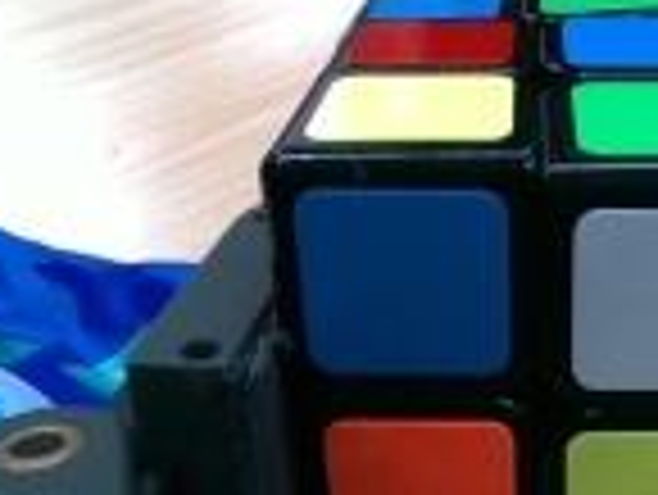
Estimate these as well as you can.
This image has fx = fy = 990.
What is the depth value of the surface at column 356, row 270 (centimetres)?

It's about 7.7 centimetres away.

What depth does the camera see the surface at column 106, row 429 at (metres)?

The surface at column 106, row 429 sits about 0.076 metres away.

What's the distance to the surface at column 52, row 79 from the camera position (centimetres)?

37.7 centimetres, roughly.

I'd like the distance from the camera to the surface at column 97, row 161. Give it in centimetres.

The surface at column 97, row 161 sits about 33.4 centimetres away.

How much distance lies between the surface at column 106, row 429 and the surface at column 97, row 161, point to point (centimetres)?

Around 26.6 centimetres, point to point.

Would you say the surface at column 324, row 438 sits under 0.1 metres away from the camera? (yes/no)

Yes

